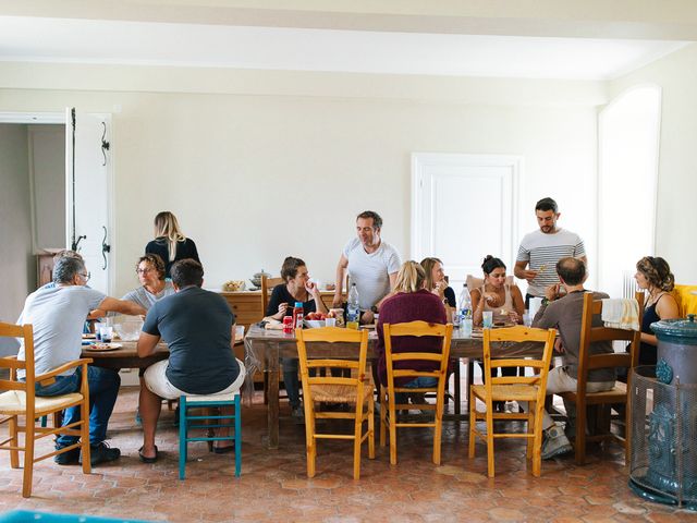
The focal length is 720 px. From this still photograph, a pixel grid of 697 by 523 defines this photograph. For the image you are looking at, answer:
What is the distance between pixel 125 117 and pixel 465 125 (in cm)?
343

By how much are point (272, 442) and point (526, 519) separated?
5.84ft

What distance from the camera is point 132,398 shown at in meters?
6.25

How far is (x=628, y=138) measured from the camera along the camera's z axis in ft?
24.1

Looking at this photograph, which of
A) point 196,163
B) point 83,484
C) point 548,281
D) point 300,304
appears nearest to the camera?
point 83,484

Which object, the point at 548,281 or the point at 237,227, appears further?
the point at 237,227

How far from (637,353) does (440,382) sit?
122 centimetres

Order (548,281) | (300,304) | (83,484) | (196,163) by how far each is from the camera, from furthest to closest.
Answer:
(196,163)
(548,281)
(300,304)
(83,484)

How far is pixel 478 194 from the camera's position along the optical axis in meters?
7.61

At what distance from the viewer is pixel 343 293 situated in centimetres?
658

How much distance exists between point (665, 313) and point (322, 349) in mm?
2298

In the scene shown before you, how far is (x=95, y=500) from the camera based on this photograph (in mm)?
3809

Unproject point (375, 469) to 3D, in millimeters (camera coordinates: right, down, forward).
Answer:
(161, 1248, 4344)

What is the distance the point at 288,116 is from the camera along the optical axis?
728 cm

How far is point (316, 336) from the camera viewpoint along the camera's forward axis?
4.08m

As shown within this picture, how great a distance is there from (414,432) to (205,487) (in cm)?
169

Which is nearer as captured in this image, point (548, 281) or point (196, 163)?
point (548, 281)

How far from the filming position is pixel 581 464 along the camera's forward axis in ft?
14.5

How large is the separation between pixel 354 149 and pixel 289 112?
758 mm

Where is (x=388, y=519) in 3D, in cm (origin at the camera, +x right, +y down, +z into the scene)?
(20, 128, 359)

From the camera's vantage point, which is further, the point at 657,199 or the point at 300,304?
the point at 657,199

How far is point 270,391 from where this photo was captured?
4.59m

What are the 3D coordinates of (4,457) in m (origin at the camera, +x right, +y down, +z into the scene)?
(-2.16, 1.23, 4.55)
